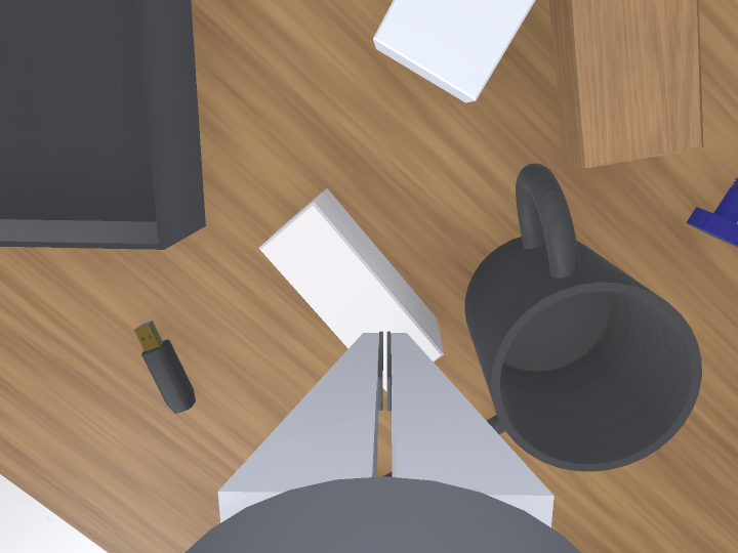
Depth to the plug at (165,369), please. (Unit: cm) 27.9 centimeters.
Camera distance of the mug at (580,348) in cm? 27.6 centimeters.
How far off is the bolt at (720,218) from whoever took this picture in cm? 24.0 centimeters.
